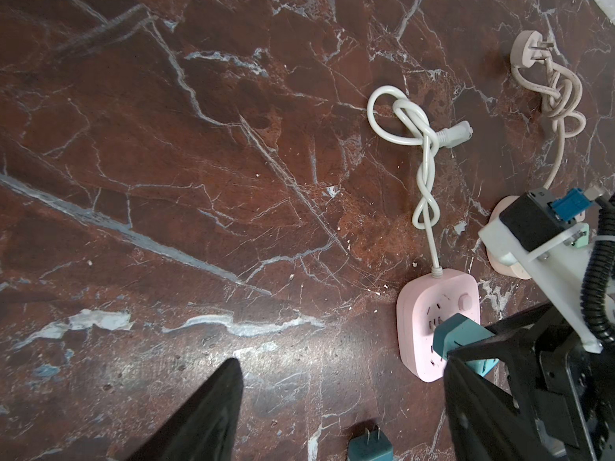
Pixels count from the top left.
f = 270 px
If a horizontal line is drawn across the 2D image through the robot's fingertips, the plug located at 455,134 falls above it.
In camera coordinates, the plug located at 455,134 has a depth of 28.1 cm.
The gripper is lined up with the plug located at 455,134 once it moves 12.1 cm right and 4.0 cm up.
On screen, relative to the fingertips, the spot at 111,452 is lower.
